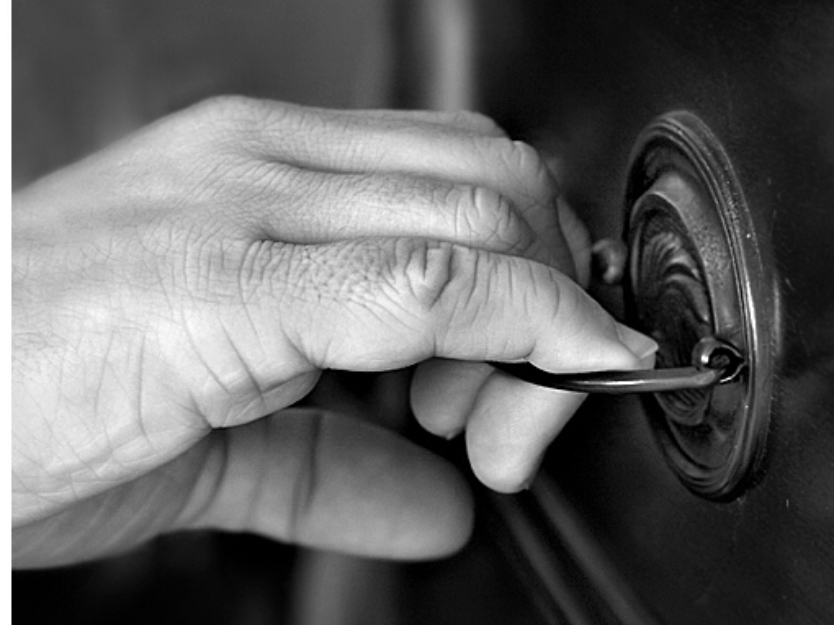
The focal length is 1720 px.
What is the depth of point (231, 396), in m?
0.327
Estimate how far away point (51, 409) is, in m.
0.338
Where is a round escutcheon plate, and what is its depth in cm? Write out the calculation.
Location: (700, 301)
Edges: (674, 112), (726, 498)
Apparent size = √((726 - 674)² + (498 - 112)²) = 389 px
Real size ≈ 6.6 cm
Depth = focal length · real size / apparent size = 1720 · 6.6 / 389 = 29.2 cm
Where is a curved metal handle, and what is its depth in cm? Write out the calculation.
Location: (651, 380)
Edges: (491, 364), (743, 367)
Apparent size = √((743 - 491)² + (367 - 364)²) = 252 px
Real size ≈ 4.1 cm
Depth = focal length · real size / apparent size = 1720 · 4.1 / 252 = 28.0 cm
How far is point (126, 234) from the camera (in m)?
0.332
